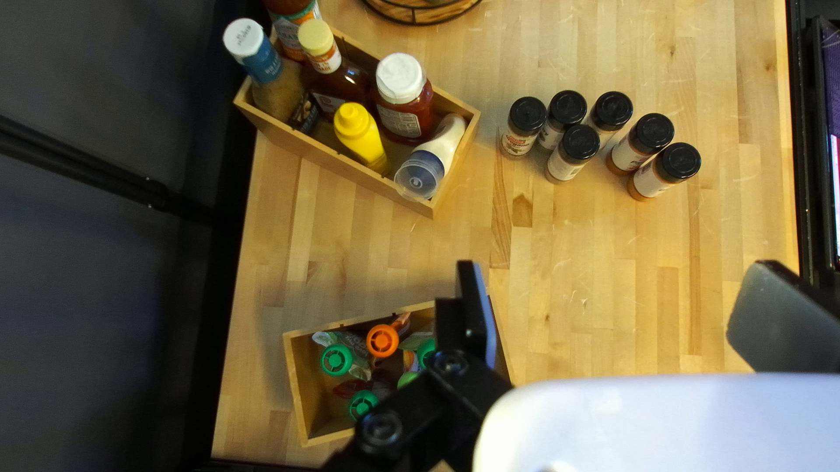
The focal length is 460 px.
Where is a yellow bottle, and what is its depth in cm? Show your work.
Pixel: (357, 131)
Endpoints: (351, 149), (377, 127)
Span in pixels = sqrt((377 - 351)**2 + (149 - 127)**2) = 34 px
Real span ~ 4.0 cm
Depth = focal length * real span / span in pixels = 460 * 4.0 / 34 = 54.1 cm
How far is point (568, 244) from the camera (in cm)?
63.3
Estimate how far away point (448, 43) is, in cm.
69.1
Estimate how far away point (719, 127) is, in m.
0.649
